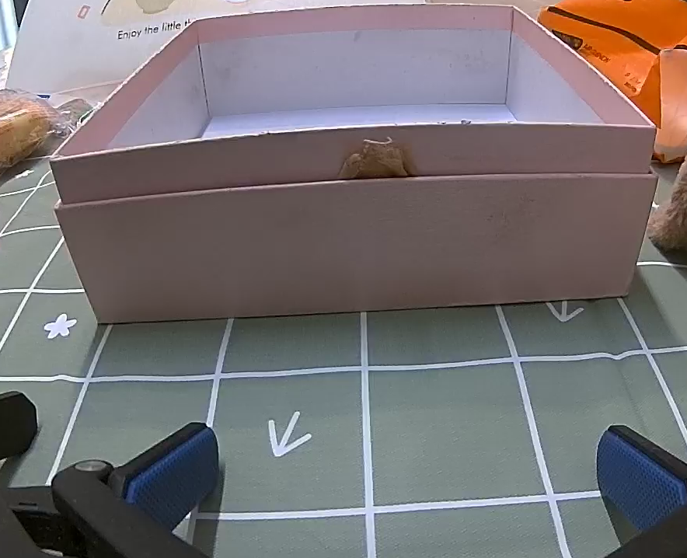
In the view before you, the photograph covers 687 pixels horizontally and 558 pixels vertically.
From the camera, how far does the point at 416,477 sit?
5.79 inches

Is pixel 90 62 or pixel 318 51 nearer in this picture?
pixel 318 51

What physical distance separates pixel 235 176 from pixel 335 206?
0.106ft

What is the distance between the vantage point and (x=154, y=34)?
0.40 m

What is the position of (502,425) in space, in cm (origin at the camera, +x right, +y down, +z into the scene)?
(4.5, 4.2, 15.8)

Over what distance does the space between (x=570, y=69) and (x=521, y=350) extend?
13.8cm

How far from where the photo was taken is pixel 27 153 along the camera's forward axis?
340 millimetres

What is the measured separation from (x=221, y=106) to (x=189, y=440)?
27.2 centimetres

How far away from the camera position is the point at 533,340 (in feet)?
0.61

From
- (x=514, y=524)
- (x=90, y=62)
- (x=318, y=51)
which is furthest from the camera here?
(x=90, y=62)

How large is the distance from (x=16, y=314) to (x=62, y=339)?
34mm

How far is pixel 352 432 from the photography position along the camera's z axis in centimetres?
16.1

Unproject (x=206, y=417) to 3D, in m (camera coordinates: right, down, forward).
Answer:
(-0.042, 0.042, 0.170)

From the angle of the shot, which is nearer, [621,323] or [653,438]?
[653,438]

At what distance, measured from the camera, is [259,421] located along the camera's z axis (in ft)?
0.55

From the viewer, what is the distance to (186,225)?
182mm

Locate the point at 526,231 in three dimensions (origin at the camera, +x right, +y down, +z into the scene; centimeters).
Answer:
(5.9, -1.6, 18.2)

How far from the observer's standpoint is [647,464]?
0.10 meters

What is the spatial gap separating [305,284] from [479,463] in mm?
84

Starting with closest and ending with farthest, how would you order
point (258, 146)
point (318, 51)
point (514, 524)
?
point (514, 524) < point (258, 146) < point (318, 51)

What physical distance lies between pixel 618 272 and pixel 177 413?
0.16 meters

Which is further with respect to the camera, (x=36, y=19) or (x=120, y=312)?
(x=36, y=19)

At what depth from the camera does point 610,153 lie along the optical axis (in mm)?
166
